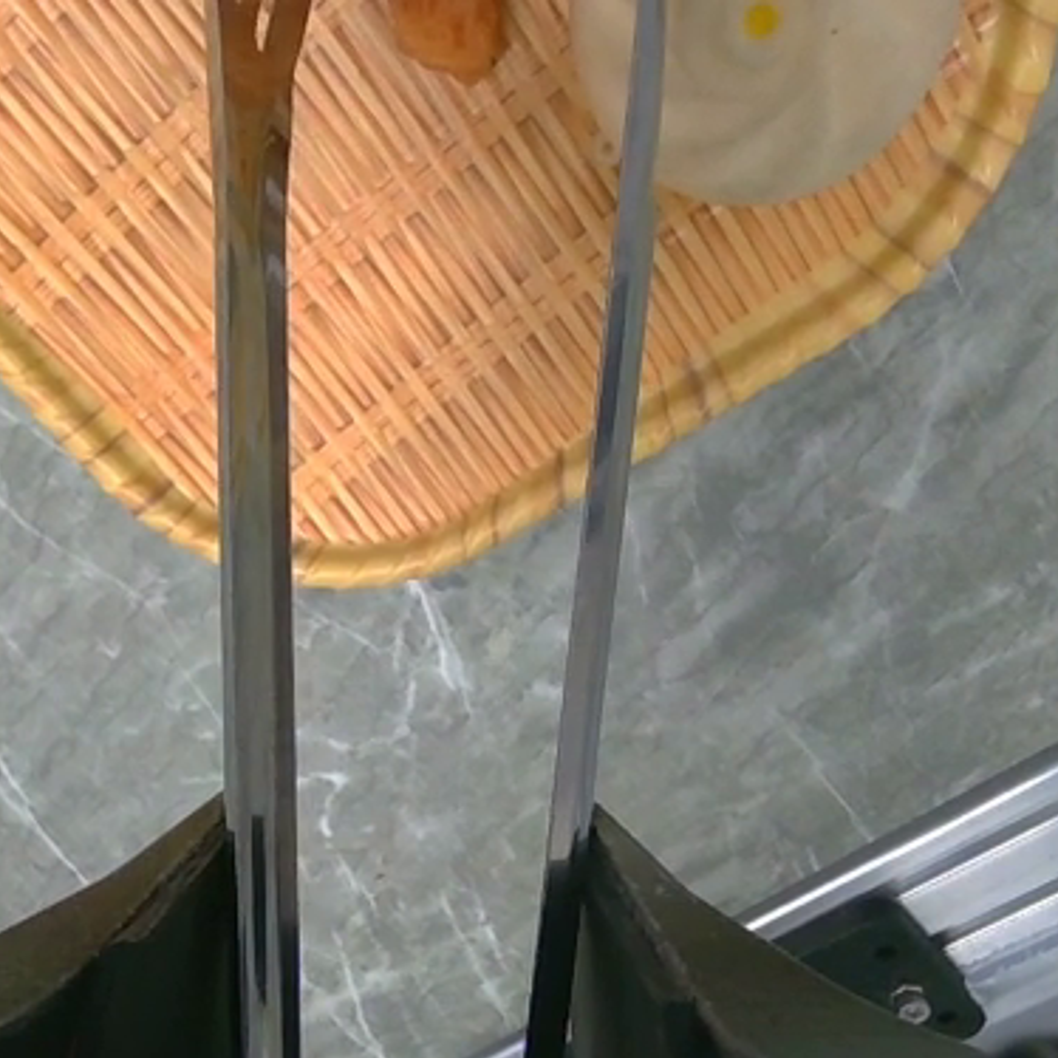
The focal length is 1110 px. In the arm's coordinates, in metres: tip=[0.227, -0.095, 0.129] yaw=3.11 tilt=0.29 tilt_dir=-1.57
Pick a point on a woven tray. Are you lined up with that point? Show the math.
Woven tray: pixel (12, 142)
Going straight down, the gripper lands at: (440, 500)
Offset right in the picture ~ -0.078 m
Offset up in the picture ~ 0.069 m
Picture right, in the arm's axes = (cos(yaw), sin(yaw)) = (cos(3.11), sin(3.11)) = (-1.000, 0.032)
Picture up, in the arm's axes = (-sin(yaw), cos(yaw)) = (-0.032, -1.000)
Move = offset right * picture right + offset up * picture up = -0.078 * (-1.000, 0.032) + 0.069 * (-0.032, -1.000) = (0.076, -0.071) m
New position = tip + move = (0.227, -0.095) + (0.076, -0.071) = (0.303, -0.166) m
Distance to move = sqrt(0.076**2 + (-0.071)**2) = 0.104 m
Lined up (within 0.02 m)? 0.104 >= 0.02, so no
